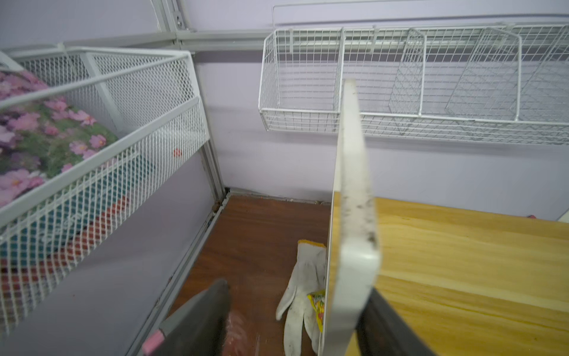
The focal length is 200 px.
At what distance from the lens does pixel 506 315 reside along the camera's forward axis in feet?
0.574

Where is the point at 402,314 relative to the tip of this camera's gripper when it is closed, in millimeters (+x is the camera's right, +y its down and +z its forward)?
(103, 66, 84)

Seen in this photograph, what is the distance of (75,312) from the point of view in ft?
0.893

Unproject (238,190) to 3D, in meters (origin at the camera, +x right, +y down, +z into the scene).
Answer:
(-0.153, 0.046, 0.626)

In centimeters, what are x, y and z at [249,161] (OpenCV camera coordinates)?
(-10.5, -3.7, 56.7)

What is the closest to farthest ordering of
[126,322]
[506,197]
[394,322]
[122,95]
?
[394,322] < [122,95] < [126,322] < [506,197]

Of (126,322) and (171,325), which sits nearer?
(171,325)

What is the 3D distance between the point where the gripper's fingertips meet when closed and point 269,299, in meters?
0.339

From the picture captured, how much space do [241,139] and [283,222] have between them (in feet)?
0.762

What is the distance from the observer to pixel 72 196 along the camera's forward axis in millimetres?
144

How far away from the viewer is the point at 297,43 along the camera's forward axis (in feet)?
1.239

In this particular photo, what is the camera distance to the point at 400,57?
0.375 metres

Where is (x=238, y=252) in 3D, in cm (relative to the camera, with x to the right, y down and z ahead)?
(-11.3, 16.7, 46.3)

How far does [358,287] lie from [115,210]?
206 mm

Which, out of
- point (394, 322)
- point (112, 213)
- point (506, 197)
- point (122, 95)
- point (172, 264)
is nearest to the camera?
point (394, 322)

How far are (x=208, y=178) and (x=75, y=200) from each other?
442mm

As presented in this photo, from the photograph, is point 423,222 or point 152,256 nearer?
point 423,222

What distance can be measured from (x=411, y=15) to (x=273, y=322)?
1.804ft

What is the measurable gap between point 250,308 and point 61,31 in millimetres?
471

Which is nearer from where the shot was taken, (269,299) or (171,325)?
(171,325)

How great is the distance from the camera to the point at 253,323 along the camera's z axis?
35.6cm

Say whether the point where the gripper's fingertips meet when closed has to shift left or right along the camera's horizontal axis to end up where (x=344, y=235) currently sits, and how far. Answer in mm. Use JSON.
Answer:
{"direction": "right", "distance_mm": 17}

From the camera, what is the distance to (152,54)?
8.74 inches

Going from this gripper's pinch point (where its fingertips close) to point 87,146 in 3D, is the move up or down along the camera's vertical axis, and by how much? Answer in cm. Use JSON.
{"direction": "up", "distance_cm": 7.4}

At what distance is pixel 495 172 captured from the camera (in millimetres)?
479

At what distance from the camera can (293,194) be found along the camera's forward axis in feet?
1.987

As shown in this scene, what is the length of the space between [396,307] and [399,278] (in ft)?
0.093
